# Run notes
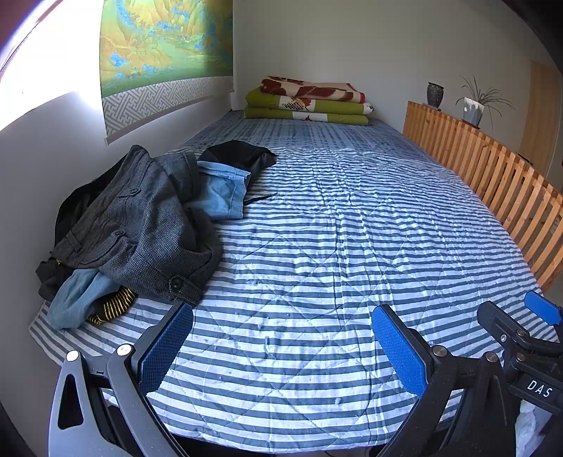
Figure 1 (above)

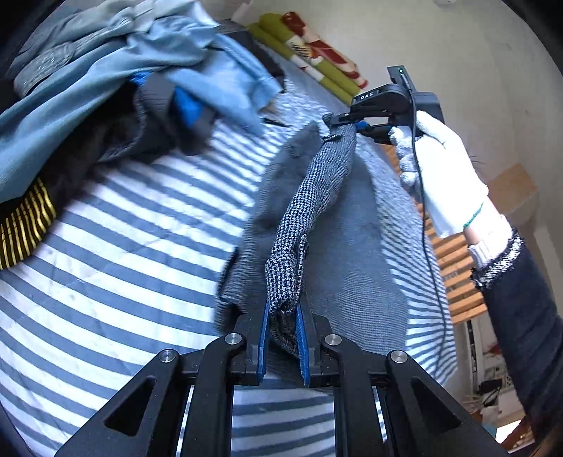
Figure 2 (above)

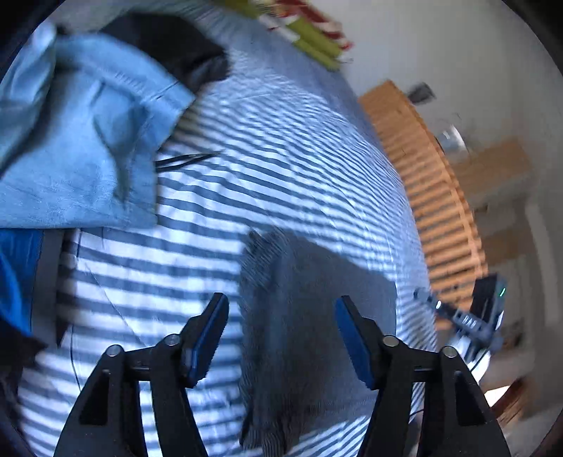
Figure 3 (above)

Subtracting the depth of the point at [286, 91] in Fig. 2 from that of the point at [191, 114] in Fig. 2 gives -0.364 meters.
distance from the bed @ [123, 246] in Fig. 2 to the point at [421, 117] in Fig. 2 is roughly 0.349 meters
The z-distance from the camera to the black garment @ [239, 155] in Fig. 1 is 0.651 meters.
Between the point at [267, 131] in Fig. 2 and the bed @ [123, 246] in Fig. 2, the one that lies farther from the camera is the point at [267, 131] in Fig. 2.
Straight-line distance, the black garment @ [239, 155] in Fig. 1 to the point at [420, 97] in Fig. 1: 1.961 meters.
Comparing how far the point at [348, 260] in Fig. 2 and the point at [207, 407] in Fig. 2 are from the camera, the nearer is the point at [207, 407] in Fig. 2.
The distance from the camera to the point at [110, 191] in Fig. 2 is 0.141 meters.
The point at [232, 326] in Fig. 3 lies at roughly 0.186 meters from the camera.
